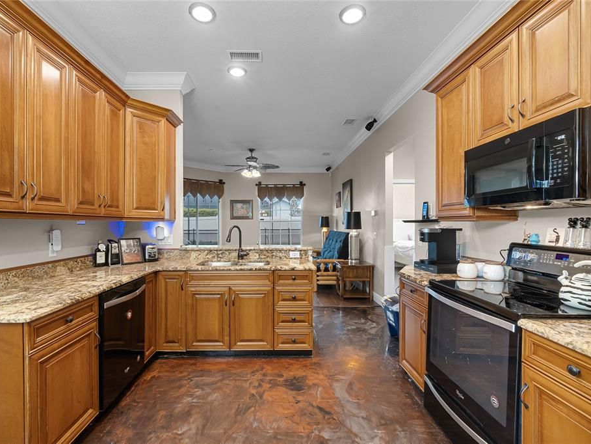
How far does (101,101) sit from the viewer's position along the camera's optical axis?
90.8 inches

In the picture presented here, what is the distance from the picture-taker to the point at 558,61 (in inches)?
58.8

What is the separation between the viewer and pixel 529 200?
1580 millimetres

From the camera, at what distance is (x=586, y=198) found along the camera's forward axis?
136cm

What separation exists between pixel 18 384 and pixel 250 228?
679 centimetres

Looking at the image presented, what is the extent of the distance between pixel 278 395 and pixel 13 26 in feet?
9.49

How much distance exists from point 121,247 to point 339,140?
4235 mm

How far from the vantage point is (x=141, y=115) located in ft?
9.07

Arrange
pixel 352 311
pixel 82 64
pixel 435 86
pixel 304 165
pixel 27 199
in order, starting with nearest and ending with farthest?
1. pixel 27 199
2. pixel 82 64
3. pixel 435 86
4. pixel 352 311
5. pixel 304 165

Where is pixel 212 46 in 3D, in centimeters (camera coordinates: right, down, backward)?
(-75, -158, -254)

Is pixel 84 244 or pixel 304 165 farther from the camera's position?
pixel 304 165

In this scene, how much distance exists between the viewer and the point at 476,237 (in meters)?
2.50

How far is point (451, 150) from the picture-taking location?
229 cm

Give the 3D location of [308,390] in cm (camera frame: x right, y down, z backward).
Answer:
(10, 134, -228)

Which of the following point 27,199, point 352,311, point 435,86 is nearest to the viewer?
point 27,199

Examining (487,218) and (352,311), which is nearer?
(487,218)

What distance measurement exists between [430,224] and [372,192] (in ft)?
5.68

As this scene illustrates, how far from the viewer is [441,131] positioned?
2418 mm

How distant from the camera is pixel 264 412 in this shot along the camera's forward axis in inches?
78.9

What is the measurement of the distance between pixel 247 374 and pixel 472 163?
2433 mm

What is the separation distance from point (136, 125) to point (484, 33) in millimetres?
2911

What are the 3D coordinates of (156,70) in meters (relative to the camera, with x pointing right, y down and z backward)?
(-1.48, -1.60, -2.97)

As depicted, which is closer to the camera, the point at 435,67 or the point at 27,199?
the point at 27,199
